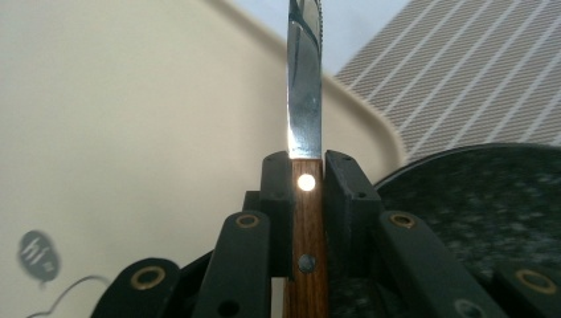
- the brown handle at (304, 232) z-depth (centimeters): 9
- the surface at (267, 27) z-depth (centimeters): 18
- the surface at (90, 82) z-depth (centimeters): 19
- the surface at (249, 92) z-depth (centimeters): 18
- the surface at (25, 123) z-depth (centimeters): 19
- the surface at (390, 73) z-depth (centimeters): 17
